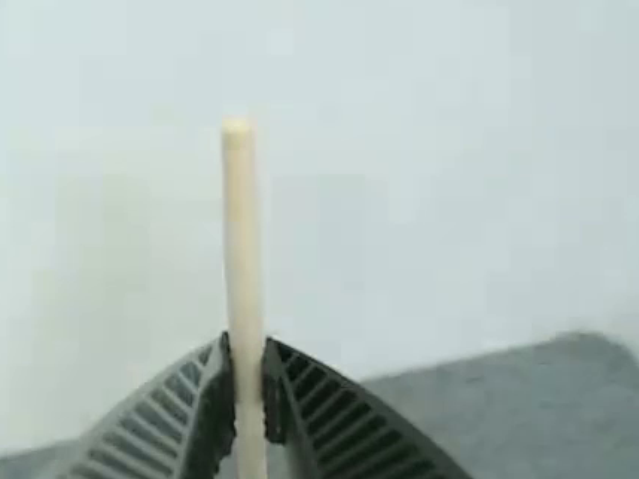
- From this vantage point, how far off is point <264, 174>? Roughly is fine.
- Depth: 469 millimetres.
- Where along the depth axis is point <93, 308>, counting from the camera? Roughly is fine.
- The camera is 463 millimetres from point <93, 308>.
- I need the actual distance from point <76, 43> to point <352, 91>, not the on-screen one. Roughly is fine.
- I'd say 184 millimetres.
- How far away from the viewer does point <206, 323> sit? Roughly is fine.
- That's 518 millimetres.
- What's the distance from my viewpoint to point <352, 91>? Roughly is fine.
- 463 millimetres from the camera.
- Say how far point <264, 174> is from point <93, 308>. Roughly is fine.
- They're about 152 millimetres apart.
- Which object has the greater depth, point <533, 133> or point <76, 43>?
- Point <533, 133> is the more distant one.
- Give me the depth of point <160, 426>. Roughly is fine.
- I'd say 100 millimetres.
